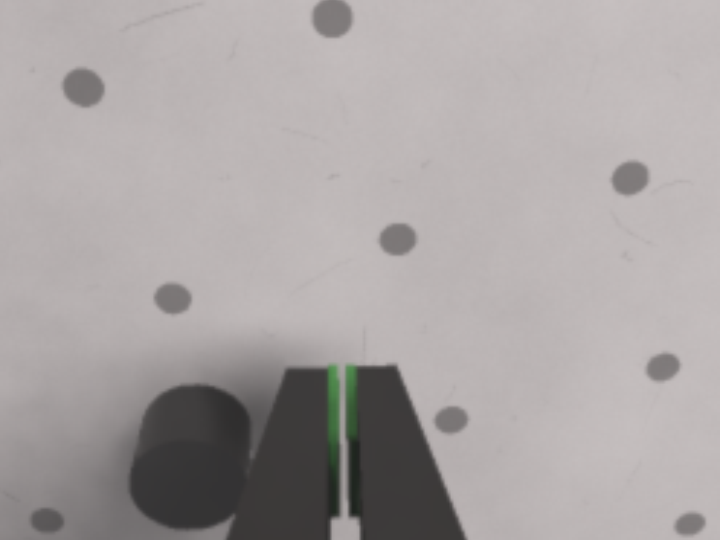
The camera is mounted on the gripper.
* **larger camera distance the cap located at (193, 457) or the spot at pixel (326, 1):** The cap located at (193, 457).
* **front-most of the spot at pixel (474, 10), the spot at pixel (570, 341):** The spot at pixel (474, 10).
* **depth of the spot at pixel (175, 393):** 200 mm.
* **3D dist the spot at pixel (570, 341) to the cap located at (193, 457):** 76 mm.
